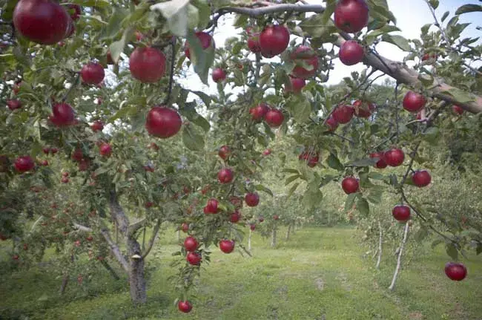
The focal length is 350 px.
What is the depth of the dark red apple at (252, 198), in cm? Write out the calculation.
Opposite edges: (244, 199), (259, 199)
True size ≈ 12.8 cm
Apparent size = 259 − 244 = 15 px
Depth = focal length × true size ÷ apparent size = 350 × 12.8 ÷ 15 = 298.7 cm
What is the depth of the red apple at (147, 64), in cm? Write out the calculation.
Opposite edges: (128, 64), (166, 64)
True size ≈ 10.4 cm
Apparent size = 166 − 128 = 38 px
Depth = focal length × true size ÷ apparent size = 350 × 10.4 ÷ 38 = 95.8 cm
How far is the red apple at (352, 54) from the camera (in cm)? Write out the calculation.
Opposite edges: (351, 40), (351, 65)
True size ≈ 10.8 cm
Apparent size = 65 − 40 = 25 px
Depth = focal length × true size ÷ apparent size = 350 × 10.8 ÷ 25 = 151.2 cm
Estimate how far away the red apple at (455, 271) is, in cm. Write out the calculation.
Opposite edges: (444, 271), (467, 271)
True size ≈ 18.1 cm
Apparent size = 467 − 444 = 23 px
Depth = focal length × true size ÷ apparent size = 350 × 18.1 ÷ 23 = 275.4 cm
